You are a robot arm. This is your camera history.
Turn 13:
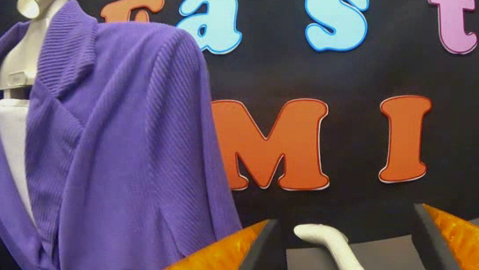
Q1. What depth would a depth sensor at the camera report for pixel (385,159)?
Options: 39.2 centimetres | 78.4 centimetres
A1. 78.4 centimetres

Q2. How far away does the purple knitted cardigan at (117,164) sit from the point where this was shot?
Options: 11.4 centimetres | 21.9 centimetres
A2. 21.9 centimetres

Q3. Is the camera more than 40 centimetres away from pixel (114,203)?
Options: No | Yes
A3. No

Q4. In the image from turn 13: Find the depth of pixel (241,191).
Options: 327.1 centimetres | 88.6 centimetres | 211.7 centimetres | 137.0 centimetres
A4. 88.6 centimetres

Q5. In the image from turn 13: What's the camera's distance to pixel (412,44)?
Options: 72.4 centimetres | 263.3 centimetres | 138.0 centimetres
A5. 72.4 centimetres

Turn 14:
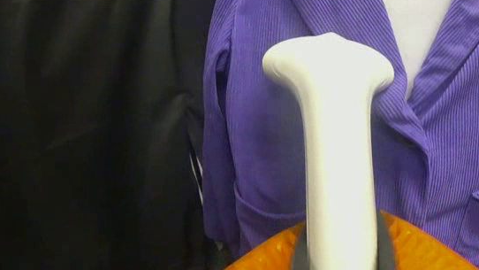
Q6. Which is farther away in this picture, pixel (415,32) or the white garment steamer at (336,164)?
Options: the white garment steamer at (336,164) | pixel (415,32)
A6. pixel (415,32)

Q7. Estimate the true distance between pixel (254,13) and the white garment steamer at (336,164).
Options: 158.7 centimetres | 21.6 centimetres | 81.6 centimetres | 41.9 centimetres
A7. 21.6 centimetres

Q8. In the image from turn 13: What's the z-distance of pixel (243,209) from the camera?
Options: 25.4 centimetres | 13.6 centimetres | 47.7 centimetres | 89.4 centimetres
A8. 89.4 centimetres

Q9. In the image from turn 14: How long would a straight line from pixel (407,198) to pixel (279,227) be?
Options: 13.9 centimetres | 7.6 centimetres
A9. 13.9 centimetres

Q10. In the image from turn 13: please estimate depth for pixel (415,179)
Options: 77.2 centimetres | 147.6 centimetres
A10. 77.2 centimetres

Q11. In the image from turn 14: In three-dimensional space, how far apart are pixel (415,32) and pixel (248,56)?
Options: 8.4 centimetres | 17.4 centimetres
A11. 17.4 centimetres

